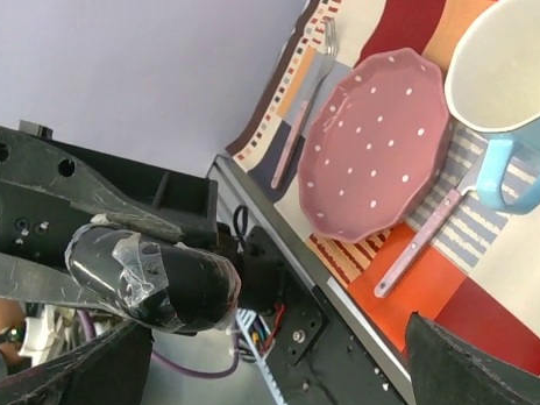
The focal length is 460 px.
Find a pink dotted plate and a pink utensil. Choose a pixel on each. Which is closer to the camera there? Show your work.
Pink dotted plate: pixel (379, 135), depth ≈ 45.3 cm
Pink utensil: pixel (452, 199), depth ≈ 37.7 cm
Depths: 37.7 < 45.3
Answer: pink utensil
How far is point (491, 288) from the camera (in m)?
0.341
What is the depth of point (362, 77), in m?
0.483
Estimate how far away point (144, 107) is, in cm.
65.5
